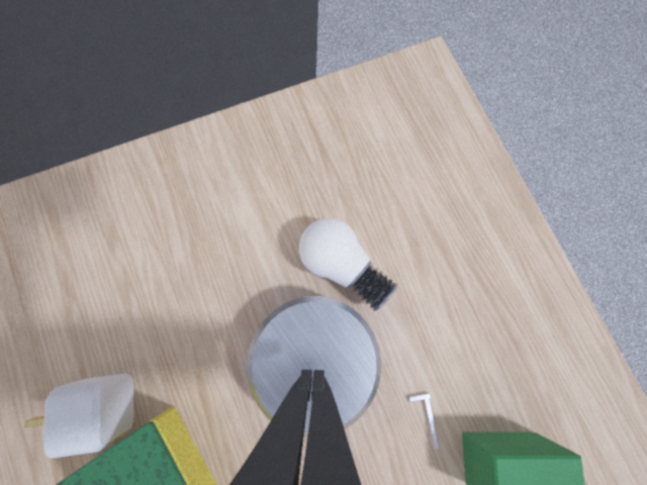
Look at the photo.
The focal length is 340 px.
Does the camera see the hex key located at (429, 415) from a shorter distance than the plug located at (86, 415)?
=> no
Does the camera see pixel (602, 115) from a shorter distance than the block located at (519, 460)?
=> no
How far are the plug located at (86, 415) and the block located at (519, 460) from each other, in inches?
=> 9.8 in
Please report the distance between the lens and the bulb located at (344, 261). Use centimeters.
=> 22.3 cm
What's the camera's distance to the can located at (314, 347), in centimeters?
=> 21.2 cm
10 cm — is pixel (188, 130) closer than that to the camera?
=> no
